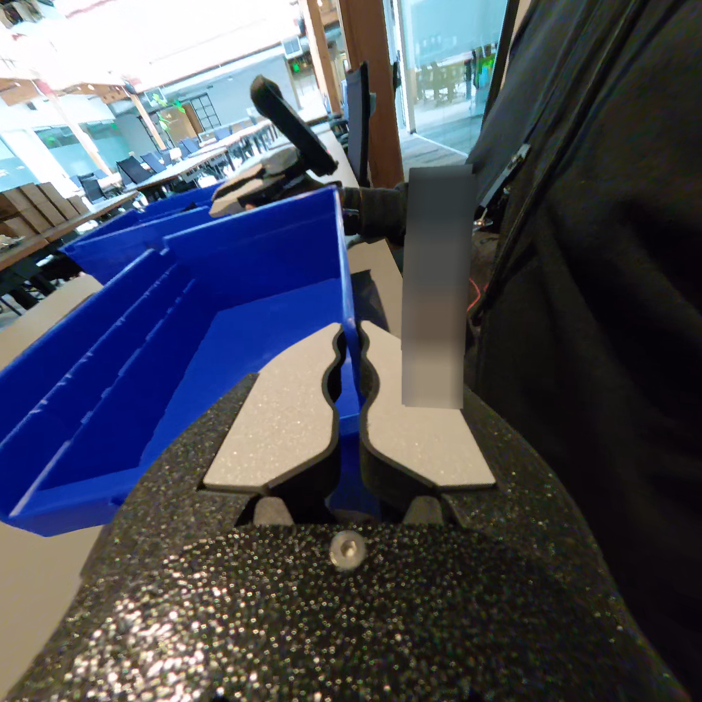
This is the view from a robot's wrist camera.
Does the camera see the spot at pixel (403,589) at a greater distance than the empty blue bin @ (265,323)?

no

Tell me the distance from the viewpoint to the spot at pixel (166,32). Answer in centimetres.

460.8 centimetres

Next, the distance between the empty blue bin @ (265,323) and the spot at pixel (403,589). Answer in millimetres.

315 millimetres

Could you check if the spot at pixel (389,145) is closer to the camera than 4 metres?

yes

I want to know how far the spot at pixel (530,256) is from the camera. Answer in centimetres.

18.2 centimetres

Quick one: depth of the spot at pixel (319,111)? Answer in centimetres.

477.9 centimetres

